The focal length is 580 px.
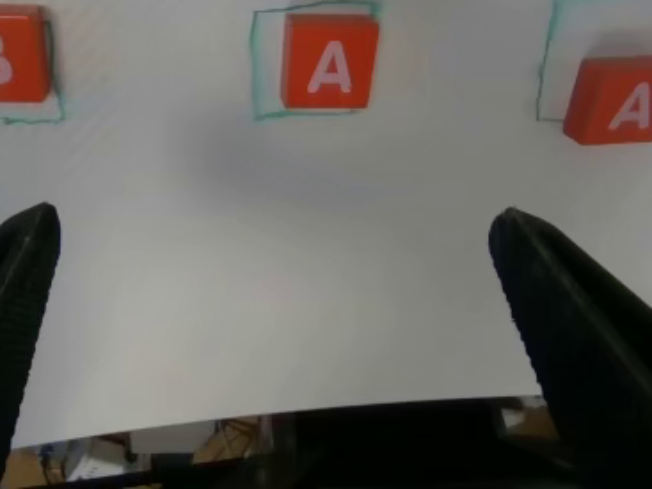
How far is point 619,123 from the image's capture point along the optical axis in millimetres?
233

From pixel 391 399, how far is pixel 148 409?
0.130 m

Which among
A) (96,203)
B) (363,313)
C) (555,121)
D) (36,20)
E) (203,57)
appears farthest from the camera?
(363,313)

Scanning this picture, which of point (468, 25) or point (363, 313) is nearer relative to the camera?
point (468, 25)

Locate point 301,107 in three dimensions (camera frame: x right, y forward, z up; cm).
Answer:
(-0.9, 20.4, 4.8)

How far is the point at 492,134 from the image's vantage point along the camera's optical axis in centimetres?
24.2

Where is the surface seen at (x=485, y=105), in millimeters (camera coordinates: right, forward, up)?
(60, 234, 53)

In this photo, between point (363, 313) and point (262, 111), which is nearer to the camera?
point (262, 111)

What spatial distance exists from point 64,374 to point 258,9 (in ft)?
0.627

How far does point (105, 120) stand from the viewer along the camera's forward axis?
204 mm

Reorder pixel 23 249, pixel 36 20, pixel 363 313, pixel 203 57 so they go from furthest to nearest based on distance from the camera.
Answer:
pixel 363 313
pixel 203 57
pixel 36 20
pixel 23 249

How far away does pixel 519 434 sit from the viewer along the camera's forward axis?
0.419m

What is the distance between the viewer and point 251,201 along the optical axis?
23.5 cm

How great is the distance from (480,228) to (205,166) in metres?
0.124

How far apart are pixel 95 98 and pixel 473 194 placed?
159mm

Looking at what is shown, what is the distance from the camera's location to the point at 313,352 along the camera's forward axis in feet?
0.946

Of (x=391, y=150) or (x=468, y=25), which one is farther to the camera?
(x=391, y=150)

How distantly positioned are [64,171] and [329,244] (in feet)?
0.377

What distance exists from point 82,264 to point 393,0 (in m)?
0.160

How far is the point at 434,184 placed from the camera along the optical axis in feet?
0.817

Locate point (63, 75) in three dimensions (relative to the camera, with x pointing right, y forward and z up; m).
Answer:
(-0.093, 0.191, 0.060)

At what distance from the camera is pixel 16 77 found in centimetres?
17.5

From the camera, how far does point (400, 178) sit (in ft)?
0.802
